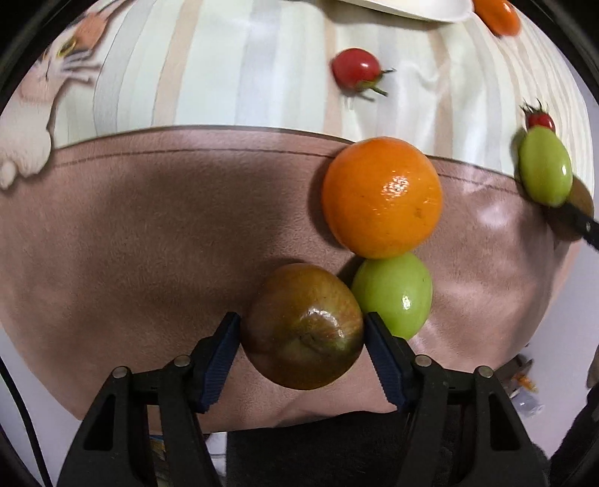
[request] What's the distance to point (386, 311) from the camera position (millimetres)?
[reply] 116 mm
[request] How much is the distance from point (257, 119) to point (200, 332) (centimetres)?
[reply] 13 cm
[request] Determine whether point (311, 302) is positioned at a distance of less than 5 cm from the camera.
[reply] no
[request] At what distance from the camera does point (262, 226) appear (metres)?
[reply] 0.12 m
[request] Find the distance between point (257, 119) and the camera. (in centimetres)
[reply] 10 cm
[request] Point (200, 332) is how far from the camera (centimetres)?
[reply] 14 cm
